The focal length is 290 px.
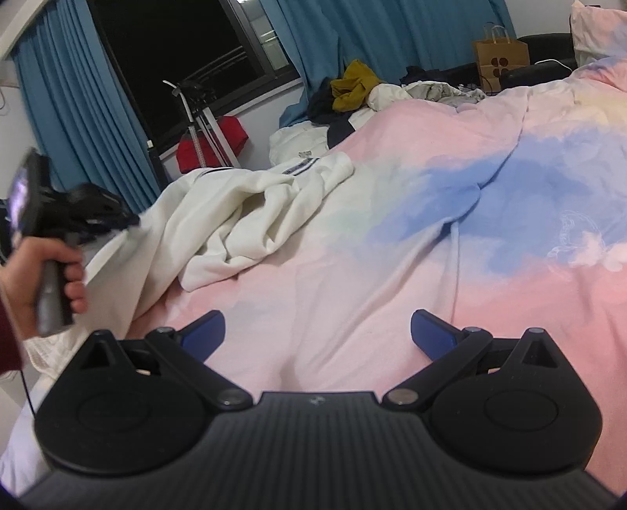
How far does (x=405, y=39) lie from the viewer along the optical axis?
114.3 centimetres

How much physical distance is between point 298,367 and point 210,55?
5.683ft

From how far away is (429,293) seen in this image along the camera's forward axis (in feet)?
0.682

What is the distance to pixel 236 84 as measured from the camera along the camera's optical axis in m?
1.423

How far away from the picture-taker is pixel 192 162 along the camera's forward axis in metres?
1.283

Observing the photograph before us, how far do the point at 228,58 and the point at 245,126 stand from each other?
457mm

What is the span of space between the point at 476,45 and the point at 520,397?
1.613 metres

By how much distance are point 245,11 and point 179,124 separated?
2.502ft

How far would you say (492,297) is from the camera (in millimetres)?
184

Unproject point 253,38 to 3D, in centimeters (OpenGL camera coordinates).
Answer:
(-37.0, 114.8, -128.7)

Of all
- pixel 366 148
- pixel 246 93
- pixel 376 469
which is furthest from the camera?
pixel 246 93

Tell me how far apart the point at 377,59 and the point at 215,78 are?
2.932 feet

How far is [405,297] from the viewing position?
214mm

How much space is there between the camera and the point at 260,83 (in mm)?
1371

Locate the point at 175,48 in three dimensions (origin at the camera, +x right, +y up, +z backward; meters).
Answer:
(-0.843, 1.156, -1.260)

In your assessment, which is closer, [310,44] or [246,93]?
[310,44]

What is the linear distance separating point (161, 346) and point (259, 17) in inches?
69.55

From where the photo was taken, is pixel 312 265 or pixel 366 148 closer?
pixel 312 265

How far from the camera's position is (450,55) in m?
1.170

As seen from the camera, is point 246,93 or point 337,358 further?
point 246,93

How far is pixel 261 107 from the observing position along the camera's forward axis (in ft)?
4.480

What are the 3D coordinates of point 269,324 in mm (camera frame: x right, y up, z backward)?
(-45, -66, -245)

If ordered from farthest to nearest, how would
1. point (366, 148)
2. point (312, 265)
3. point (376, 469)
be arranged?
1. point (366, 148)
2. point (312, 265)
3. point (376, 469)
